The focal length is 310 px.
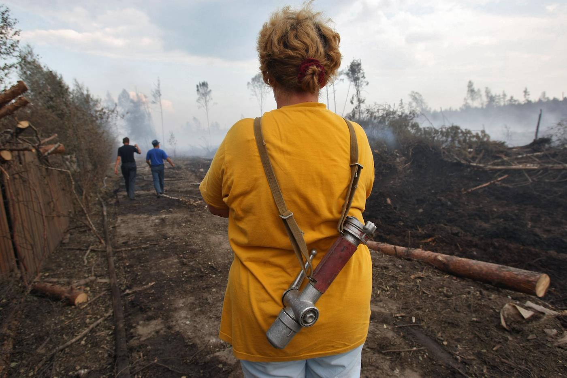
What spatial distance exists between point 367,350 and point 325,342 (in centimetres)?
223

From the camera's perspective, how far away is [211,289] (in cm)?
445

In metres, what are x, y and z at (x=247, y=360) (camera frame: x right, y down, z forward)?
(-0.14, 0.69, 1.24)

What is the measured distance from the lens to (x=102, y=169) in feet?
44.8

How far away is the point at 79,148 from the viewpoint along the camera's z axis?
10336 millimetres

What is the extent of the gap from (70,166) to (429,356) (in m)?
9.91

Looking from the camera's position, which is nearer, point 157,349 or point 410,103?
point 157,349

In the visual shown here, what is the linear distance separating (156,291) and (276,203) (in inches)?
159

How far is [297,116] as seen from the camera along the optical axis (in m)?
1.16

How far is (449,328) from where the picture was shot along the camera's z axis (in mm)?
3383

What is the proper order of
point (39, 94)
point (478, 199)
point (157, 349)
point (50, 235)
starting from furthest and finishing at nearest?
1. point (39, 94)
2. point (478, 199)
3. point (50, 235)
4. point (157, 349)

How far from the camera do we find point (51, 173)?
6.62 metres

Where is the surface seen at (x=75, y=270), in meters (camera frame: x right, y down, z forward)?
(-3.48, 1.37, 5.18)

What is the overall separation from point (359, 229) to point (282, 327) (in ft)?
1.44

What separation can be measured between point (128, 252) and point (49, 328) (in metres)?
2.42

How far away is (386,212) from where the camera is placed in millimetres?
7777

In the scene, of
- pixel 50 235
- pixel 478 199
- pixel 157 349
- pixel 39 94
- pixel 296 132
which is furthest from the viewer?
pixel 39 94

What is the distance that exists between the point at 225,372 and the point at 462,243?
4899 millimetres

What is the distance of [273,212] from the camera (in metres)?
1.09

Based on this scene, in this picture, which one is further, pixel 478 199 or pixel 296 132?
pixel 478 199

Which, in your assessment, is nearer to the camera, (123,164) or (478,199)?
(478,199)

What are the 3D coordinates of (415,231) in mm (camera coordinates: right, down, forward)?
(2787, 905, 6523)

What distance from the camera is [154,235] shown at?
6926 millimetres
